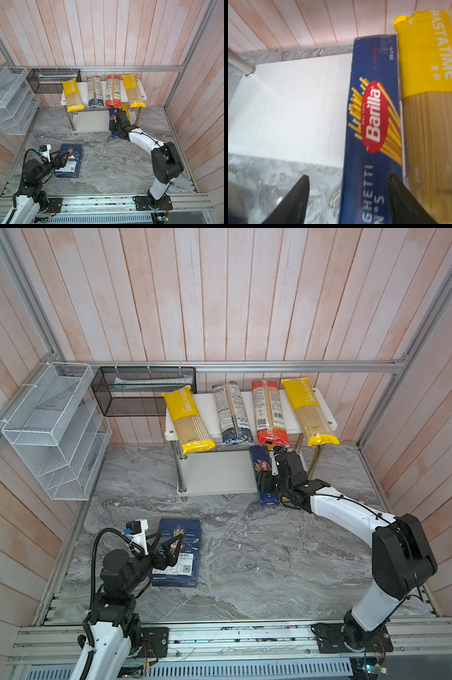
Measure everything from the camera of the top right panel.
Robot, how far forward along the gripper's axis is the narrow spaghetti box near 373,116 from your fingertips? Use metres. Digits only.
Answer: 0.067
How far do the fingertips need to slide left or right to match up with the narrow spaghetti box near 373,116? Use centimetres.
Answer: 3.4 to the right
